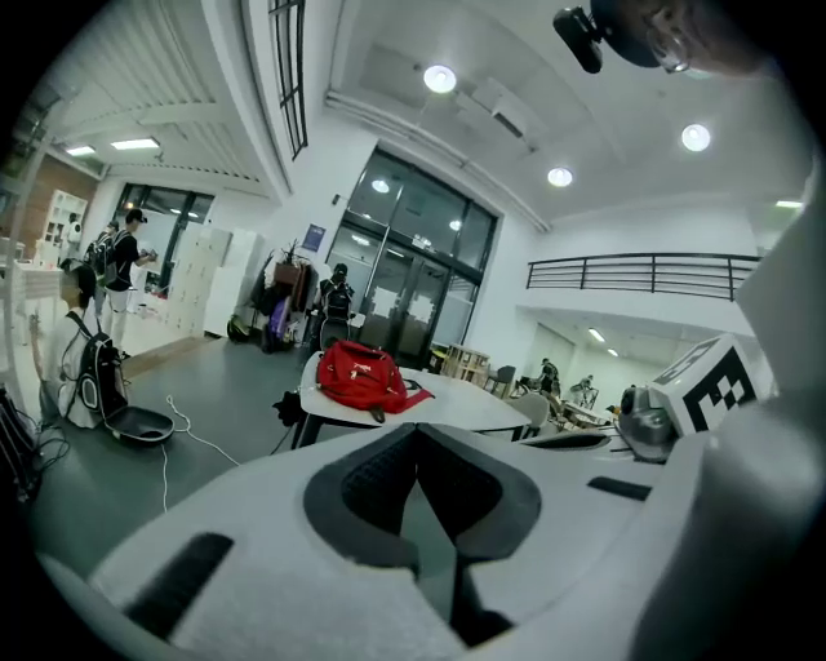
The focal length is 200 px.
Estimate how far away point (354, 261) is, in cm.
356.0
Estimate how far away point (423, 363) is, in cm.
443.4
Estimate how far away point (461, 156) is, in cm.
329.6
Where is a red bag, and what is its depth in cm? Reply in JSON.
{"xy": [364, 378], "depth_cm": 72.4}
